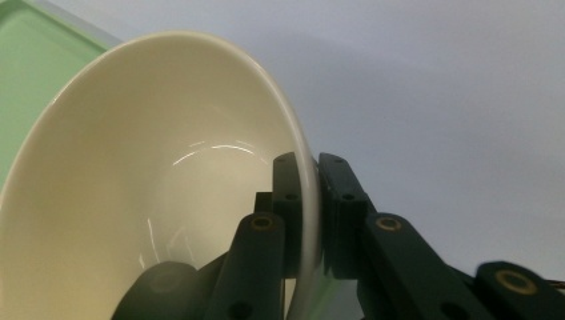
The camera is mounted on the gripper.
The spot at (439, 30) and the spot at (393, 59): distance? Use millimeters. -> around 27 mm
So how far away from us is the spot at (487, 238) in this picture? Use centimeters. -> around 12.3 cm
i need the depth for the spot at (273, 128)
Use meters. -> around 0.105 m
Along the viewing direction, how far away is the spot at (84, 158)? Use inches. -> around 5.4 in
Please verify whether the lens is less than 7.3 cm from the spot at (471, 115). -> no
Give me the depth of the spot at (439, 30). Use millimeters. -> around 152 mm
